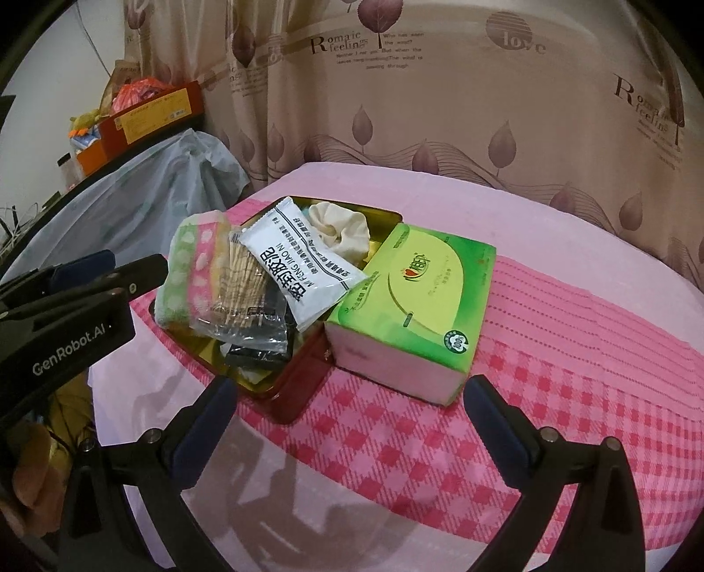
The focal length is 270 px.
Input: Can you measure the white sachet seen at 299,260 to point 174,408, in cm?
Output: Roughly 16.9 cm.
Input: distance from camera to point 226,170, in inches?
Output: I'd say 28.7 in.
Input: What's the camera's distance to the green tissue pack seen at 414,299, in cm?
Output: About 16.5 cm.
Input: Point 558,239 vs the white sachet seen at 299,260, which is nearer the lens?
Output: The white sachet seen at 299,260 is in front.
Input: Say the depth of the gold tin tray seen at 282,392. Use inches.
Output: About 6.0 in from the camera.
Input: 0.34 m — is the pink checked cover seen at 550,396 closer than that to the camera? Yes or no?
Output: Yes.
